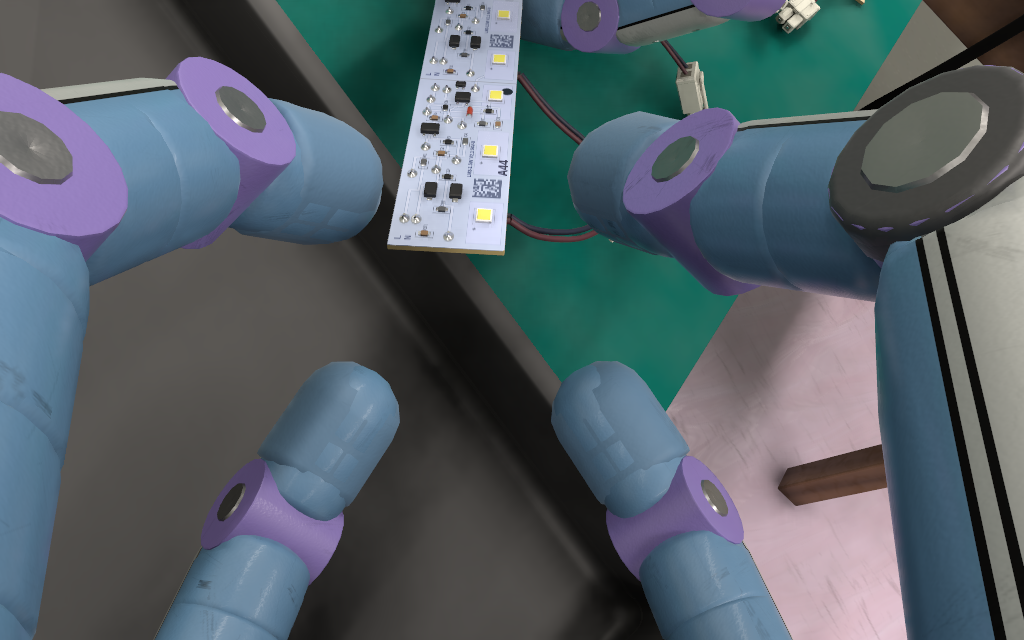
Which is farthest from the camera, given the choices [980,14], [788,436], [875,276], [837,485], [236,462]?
[788,436]

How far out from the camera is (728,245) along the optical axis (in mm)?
114

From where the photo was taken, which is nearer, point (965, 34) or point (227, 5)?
point (227, 5)

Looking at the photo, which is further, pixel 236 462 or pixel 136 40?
pixel 136 40

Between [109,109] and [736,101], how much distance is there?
0.283 metres

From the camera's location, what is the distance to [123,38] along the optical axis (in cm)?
23.9

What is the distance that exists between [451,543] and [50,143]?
0.546ft

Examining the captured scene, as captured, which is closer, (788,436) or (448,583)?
(448,583)

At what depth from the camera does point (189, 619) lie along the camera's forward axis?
0.154 metres

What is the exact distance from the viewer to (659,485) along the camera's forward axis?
172 mm

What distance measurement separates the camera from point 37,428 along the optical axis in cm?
7.0

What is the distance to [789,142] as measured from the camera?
0.351 ft

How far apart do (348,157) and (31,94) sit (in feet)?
0.182

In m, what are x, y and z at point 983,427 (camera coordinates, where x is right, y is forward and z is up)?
(0.034, 0.065, -0.008)

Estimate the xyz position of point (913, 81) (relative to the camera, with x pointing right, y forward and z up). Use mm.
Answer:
(316, 699, 188)

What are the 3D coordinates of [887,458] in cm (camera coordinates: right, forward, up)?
(3.2, 7.5, -1.2)

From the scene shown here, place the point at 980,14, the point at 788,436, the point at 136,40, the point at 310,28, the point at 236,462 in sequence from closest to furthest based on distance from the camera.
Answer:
1. the point at 236,462
2. the point at 136,40
3. the point at 310,28
4. the point at 980,14
5. the point at 788,436

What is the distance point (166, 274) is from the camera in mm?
224

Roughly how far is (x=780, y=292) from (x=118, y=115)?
53.69 inches

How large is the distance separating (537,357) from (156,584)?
103 mm

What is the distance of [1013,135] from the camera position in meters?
0.081

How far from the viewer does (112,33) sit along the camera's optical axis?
23.8 centimetres

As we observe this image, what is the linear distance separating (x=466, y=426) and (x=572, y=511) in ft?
0.122
